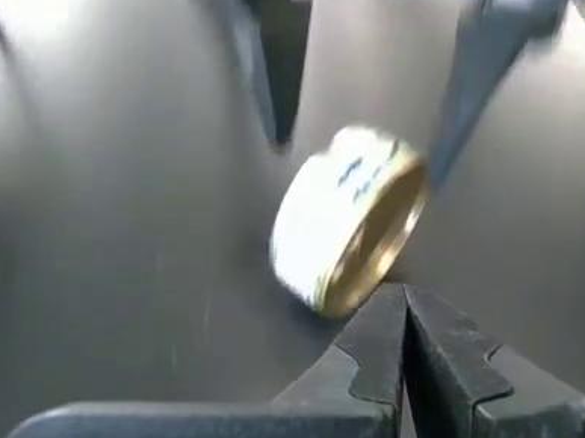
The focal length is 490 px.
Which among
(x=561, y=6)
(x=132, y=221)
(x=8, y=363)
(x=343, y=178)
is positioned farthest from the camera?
(x=132, y=221)

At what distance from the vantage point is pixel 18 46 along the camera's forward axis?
1.236 feet

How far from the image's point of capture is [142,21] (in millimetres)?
396

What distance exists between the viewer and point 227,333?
246mm

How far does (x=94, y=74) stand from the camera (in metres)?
0.359

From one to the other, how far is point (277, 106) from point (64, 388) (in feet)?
0.517

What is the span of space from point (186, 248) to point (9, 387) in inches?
3.88

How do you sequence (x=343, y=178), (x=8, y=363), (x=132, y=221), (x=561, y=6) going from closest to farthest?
1. (x=561, y=6)
2. (x=343, y=178)
3. (x=8, y=363)
4. (x=132, y=221)

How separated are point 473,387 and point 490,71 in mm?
129

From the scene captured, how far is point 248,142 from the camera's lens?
320mm

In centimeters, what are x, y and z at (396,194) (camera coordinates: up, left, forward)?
(1.1, -4.5, 20.5)

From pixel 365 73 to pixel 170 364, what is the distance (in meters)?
0.245

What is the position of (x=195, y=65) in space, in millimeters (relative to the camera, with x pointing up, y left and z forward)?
(111, 68, 366)

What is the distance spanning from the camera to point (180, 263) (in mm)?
270

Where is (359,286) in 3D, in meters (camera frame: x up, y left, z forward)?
(-0.032, -0.032, 0.229)

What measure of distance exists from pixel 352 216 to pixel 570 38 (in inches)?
13.26

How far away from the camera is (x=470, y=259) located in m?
0.269

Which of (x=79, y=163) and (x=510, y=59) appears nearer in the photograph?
(x=510, y=59)

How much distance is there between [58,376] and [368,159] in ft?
0.558

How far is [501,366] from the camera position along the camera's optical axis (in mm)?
64

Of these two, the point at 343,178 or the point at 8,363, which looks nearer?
the point at 343,178

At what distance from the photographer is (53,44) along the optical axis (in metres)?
0.378

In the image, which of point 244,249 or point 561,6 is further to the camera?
point 244,249
